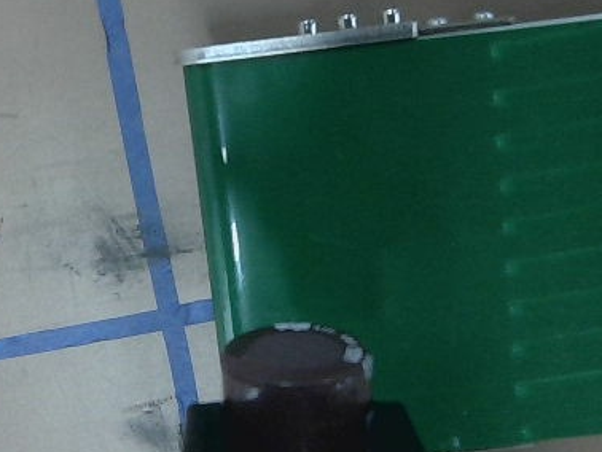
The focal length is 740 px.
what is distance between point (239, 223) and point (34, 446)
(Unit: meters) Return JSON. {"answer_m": 0.170}
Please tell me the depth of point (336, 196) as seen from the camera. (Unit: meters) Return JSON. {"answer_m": 0.260}
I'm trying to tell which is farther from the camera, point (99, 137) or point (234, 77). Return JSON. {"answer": "point (99, 137)"}
